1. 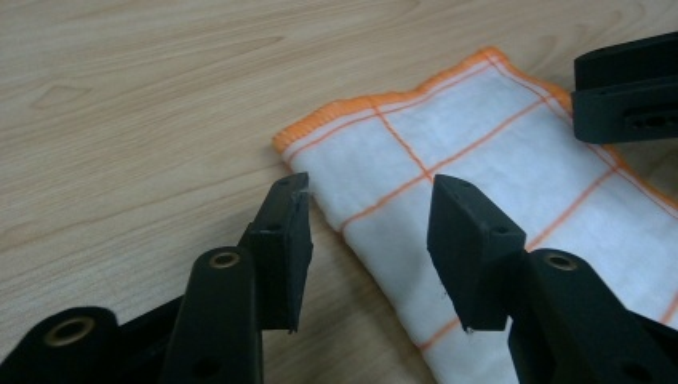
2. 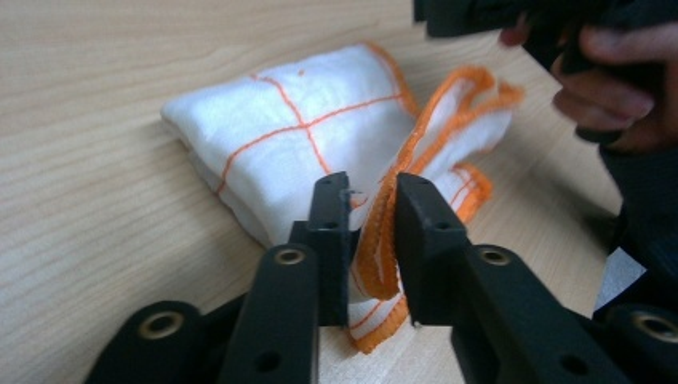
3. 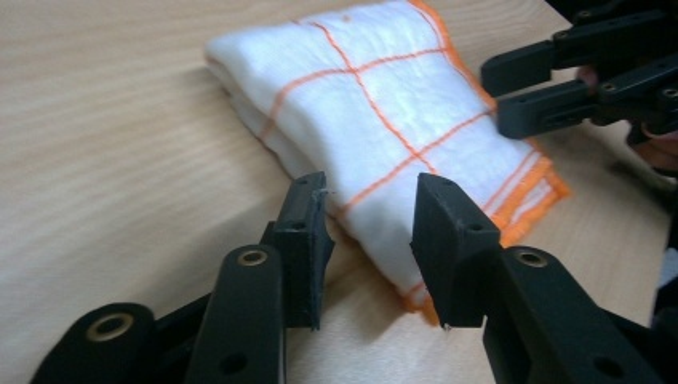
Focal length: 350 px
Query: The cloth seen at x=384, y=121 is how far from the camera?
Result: Approx. 14.0 centimeters.
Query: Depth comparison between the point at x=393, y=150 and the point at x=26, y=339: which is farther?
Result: The point at x=393, y=150.
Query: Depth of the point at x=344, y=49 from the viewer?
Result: Approx. 14.4 centimeters.
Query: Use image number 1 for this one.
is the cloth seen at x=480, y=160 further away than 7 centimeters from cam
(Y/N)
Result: Y.
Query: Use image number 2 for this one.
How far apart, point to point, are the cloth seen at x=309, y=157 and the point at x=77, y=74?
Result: Approx. 10.6 centimeters.
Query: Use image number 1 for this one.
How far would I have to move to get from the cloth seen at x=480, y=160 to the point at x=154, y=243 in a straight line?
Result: Approx. 12.9 centimeters.
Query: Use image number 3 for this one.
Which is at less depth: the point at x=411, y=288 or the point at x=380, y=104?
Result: The point at x=411, y=288.
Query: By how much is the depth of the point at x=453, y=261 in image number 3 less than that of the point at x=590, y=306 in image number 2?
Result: 14.1 centimeters.
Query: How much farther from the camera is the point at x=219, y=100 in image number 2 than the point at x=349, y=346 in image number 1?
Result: 2.7 centimeters.
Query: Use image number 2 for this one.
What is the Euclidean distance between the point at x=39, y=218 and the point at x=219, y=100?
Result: Approx. 7.3 centimeters.
